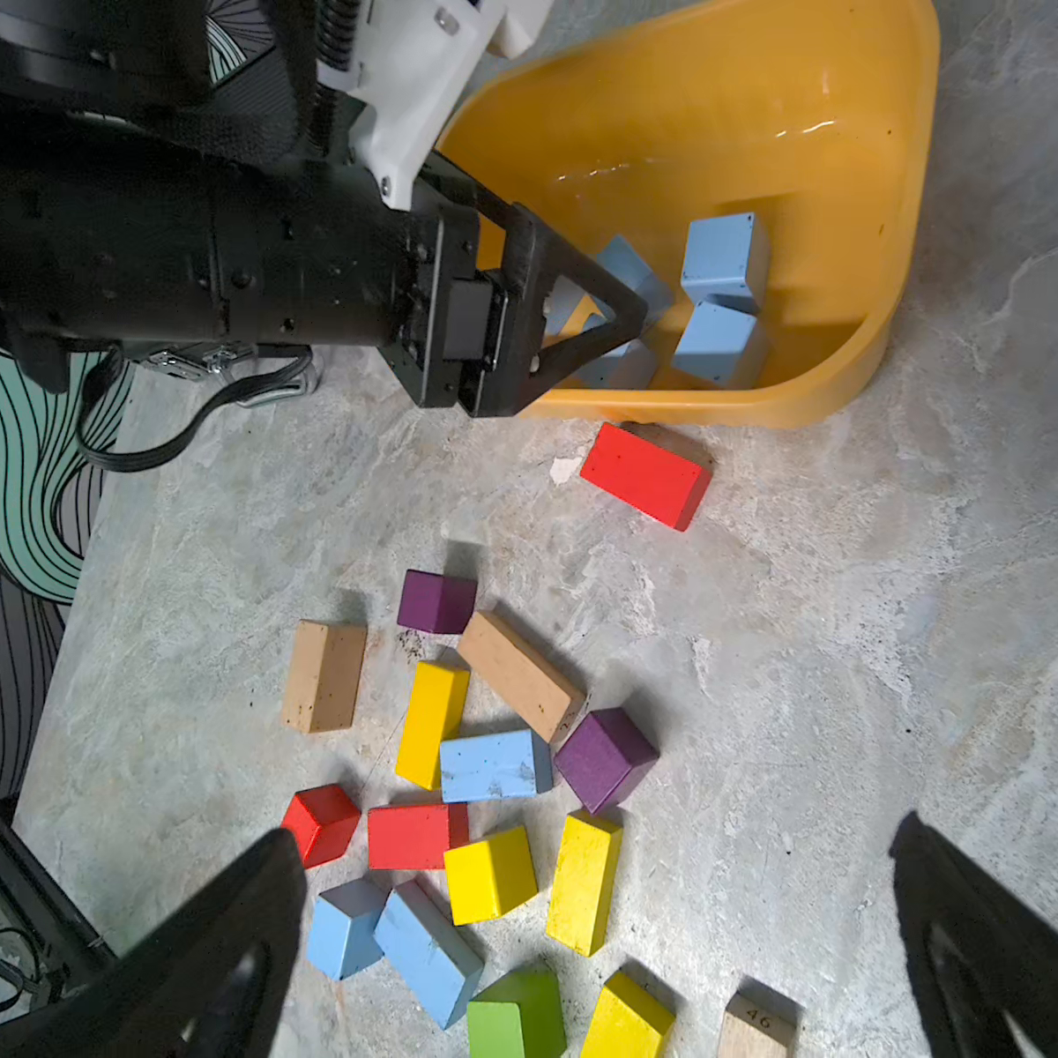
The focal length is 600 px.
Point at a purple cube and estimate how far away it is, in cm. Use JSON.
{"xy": [607, 755], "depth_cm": 25.4}
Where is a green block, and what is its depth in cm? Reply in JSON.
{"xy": [518, 1008], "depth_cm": 25.7}
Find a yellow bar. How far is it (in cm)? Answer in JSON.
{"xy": [583, 883], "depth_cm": 26.7}
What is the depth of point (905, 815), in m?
0.222
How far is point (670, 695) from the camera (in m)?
0.274
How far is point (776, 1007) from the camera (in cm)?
23.2
